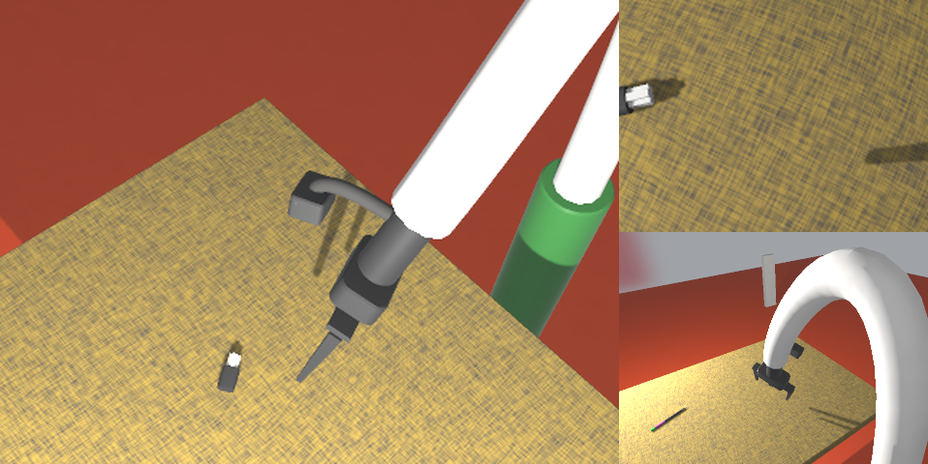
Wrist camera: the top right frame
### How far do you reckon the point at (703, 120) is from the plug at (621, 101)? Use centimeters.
about 5.1 centimeters

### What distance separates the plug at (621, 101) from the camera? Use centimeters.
about 18.9 centimeters

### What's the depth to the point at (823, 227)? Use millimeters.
about 190 millimeters

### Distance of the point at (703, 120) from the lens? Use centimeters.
about 19.9 centimeters

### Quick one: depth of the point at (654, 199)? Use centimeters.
about 19.2 centimeters

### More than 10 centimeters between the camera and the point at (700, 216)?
yes

